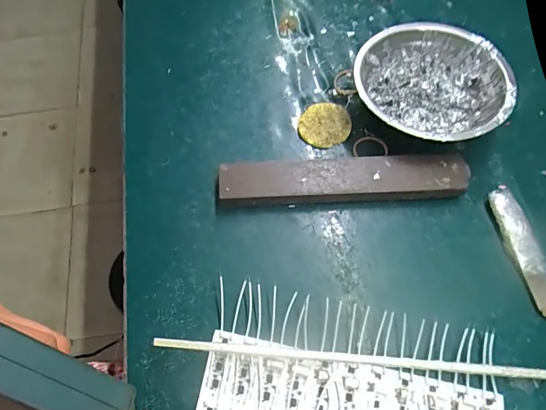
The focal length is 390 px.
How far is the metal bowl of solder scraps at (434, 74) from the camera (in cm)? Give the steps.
Opposite edges: (353, 81), (516, 81)
Physical span: about 14.3 cm
Span in pixels = 516 - 353 = 163 px
Distance = focal length * physical span / span in pixels = 390 * 14.3 / 163 = 34.2 cm
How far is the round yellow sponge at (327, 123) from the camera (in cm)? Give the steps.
Opposite edges: (296, 126), (352, 126)
Physical span: about 5.0 cm
Span in pixels = 352 - 296 = 56 px
Distance = focal length * physical span / span in pixels = 390 * 5.0 / 56 = 34.8 cm
